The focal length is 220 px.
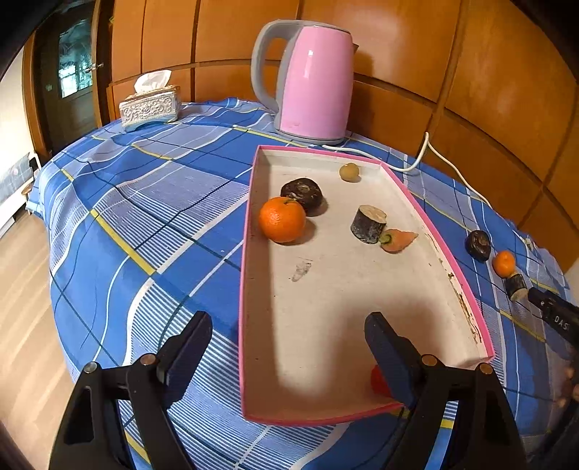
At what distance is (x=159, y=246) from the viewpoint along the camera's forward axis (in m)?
0.178

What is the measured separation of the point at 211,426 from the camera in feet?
0.339

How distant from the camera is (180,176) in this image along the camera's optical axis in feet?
0.877

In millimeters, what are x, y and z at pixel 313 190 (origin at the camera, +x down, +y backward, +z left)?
(-62, -219, -26)

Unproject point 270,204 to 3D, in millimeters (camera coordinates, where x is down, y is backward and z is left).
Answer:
(-38, -179, 14)

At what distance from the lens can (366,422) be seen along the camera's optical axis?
0.351 feet

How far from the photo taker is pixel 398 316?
159 mm

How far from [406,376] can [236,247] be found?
160mm

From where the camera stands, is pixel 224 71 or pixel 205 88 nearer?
pixel 224 71

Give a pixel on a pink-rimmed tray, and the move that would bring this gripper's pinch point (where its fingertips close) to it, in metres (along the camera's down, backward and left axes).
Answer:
[449, 260], offset (-0.026, -0.045, -0.158)

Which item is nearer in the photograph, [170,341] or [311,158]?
[170,341]

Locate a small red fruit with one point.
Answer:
(378, 381)

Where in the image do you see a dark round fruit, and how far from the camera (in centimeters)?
(301, 192), 21.4 centimeters

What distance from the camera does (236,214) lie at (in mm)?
218

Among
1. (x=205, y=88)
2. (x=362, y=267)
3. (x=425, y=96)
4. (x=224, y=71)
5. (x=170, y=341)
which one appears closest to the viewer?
(x=170, y=341)

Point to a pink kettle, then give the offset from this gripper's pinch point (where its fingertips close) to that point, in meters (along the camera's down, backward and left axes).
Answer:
(315, 80), offset (-0.321, -0.158, -0.046)

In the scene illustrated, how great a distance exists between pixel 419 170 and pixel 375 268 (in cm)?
35.8

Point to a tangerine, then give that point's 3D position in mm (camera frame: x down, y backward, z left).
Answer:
(282, 219), at (-25, -174, 4)

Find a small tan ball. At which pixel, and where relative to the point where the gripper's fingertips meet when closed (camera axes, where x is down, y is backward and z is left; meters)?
(349, 172), offset (-0.143, -0.151, -0.084)

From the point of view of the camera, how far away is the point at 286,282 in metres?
0.170

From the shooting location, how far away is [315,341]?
0.140 metres

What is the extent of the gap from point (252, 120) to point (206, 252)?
0.410 metres

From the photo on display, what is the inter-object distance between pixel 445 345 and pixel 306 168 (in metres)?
0.274
